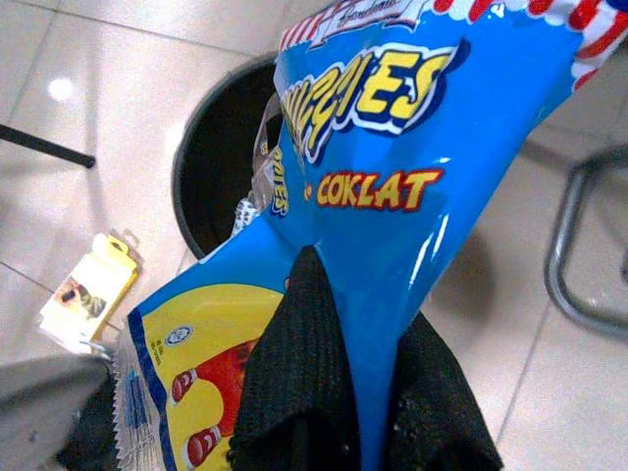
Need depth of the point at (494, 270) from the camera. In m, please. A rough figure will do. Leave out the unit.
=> 0.57
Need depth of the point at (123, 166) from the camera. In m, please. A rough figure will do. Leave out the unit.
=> 0.79
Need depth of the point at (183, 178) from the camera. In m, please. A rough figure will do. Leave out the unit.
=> 0.42
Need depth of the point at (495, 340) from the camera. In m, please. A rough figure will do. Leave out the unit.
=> 0.56
